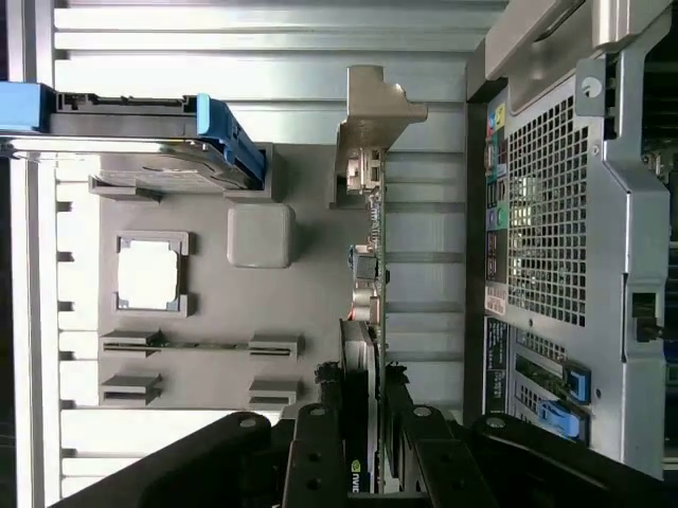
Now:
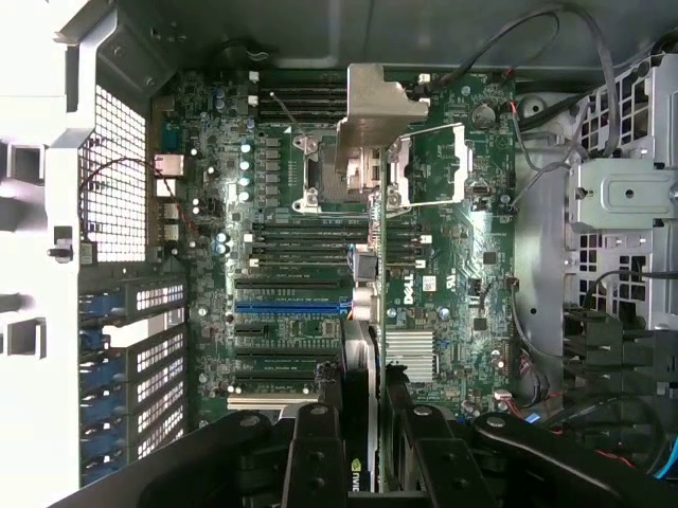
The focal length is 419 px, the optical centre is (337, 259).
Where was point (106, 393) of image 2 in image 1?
hidden
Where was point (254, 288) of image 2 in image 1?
hidden
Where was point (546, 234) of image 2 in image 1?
out of view
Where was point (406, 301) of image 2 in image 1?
out of view
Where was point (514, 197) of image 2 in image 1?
out of view
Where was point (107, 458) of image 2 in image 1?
out of view
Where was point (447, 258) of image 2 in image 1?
out of view
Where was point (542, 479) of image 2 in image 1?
on the gripper
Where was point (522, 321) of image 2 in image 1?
out of view
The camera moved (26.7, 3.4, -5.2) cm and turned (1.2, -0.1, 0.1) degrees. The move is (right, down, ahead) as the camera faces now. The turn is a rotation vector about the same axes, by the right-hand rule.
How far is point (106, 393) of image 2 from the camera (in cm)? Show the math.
Same point in image 1: hidden, so can't triangulate
Depth ~ 25.2 cm
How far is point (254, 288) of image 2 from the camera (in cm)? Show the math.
Same point in image 1: hidden, so can't triangulate
Depth ~ 35.7 cm
